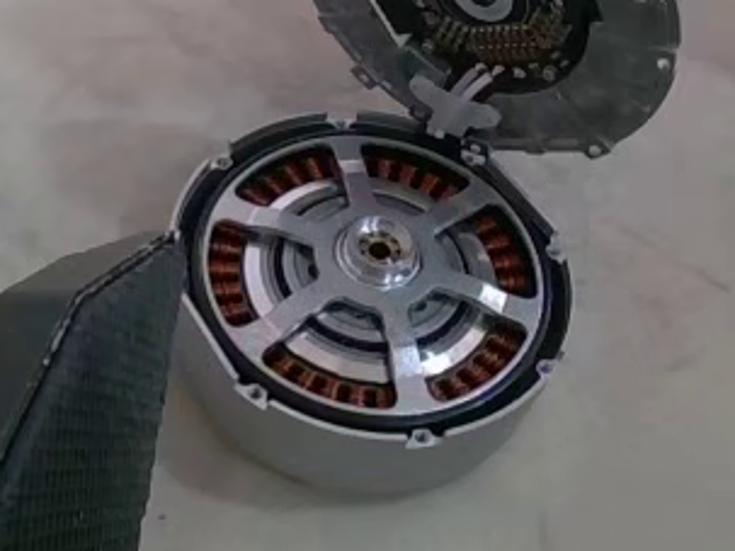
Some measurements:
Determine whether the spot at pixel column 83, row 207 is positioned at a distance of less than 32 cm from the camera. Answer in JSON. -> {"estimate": true}
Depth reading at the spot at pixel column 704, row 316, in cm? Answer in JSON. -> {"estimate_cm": 25.2}
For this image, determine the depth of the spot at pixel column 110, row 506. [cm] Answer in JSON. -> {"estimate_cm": 8.2}
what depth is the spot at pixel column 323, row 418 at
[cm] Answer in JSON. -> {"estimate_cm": 18.5}
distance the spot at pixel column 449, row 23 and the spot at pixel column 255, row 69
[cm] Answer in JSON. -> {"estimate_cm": 9.0}
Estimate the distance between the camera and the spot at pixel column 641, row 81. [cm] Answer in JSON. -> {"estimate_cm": 19.4}
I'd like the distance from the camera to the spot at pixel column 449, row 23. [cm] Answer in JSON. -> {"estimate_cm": 20.8}
